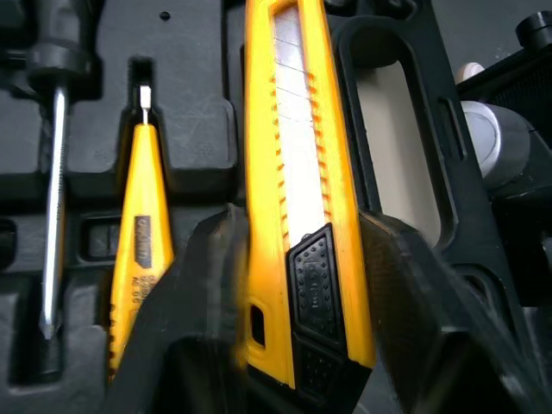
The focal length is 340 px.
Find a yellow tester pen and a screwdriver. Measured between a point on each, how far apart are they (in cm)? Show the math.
Yellow tester pen: pixel (309, 338), depth: about 8.1 cm
Screwdriver: pixel (144, 250), depth: about 9.3 cm
Offset in the image plane: about 4.9 cm
Depth offset = 9.3 - 8.1 = 1.2 cm
Distance = sqrt(offset in the image plane^2 + depth offset^2) = sqrt(4.9^2 + 1.2^2) = 5.0 cm
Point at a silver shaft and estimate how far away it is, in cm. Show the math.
Pixel: (56, 197)
Opposite edges: (48, 340), (64, 86)
Apparent size = sqrt((64 - 48)^2 + (340 - 86)^2) = 255 px
Actual size: about 7.3 cm
Distance = focal length * actual size / apparent size = 340 * 7.3 / 255 = 9.7 cm
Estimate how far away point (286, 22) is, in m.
0.110
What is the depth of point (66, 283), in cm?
9.2
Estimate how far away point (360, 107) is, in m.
0.127
